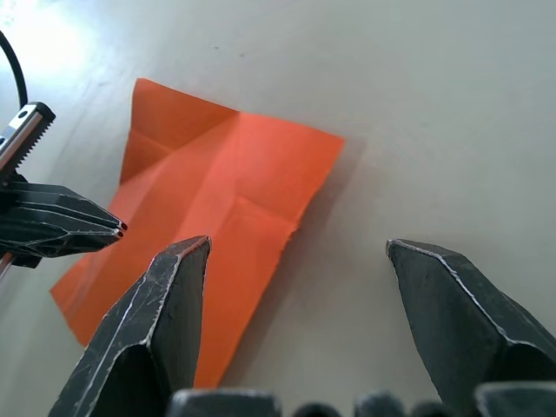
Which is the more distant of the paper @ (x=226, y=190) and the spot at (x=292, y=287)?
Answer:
The paper @ (x=226, y=190)
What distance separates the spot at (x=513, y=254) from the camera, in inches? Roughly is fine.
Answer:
4 in
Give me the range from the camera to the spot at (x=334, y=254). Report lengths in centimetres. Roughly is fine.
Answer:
12 cm
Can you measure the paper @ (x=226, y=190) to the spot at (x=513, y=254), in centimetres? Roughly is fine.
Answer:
10 cm
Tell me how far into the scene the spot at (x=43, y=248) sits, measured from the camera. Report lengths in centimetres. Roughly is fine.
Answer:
15 cm
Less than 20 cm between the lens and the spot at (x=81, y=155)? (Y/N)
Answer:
N
